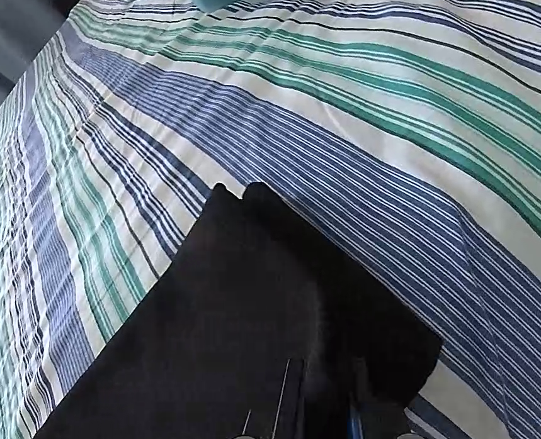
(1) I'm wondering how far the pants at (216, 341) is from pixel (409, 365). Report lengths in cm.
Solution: Looks like 8.5 centimeters.
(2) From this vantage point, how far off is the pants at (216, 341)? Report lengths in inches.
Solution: About 6.5 inches from the camera.
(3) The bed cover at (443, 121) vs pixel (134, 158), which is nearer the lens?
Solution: The bed cover at (443, 121) is the nearer one.
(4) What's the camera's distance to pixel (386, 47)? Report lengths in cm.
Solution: Roughly 20.6 centimeters.
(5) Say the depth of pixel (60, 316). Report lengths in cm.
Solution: Close to 29.7 centimeters.
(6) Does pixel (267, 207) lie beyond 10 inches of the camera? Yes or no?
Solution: No.
